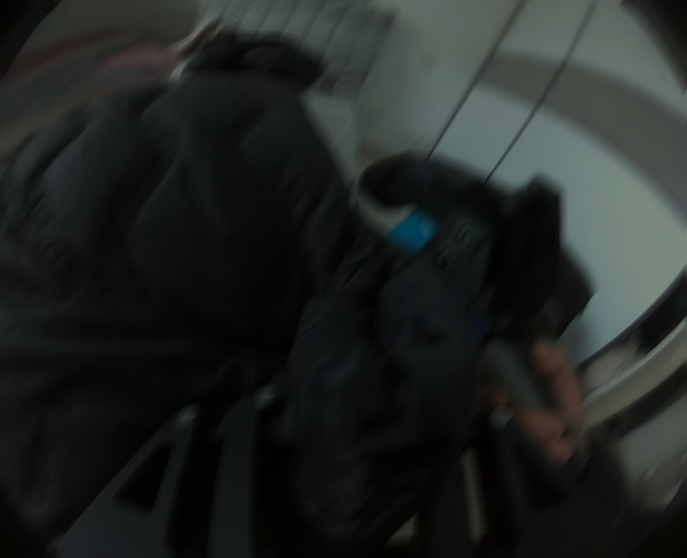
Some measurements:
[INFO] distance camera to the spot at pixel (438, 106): 141.0cm.
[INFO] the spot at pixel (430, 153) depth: 166.7cm.
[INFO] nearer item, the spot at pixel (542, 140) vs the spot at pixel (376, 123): The spot at pixel (542, 140).
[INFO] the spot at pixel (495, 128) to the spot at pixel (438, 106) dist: 47.2cm.
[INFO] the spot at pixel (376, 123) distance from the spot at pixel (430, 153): 46.3cm.
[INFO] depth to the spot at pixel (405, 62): 117.1cm.
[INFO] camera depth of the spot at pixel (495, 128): 112.5cm.
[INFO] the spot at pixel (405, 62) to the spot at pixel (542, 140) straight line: 92.7cm.
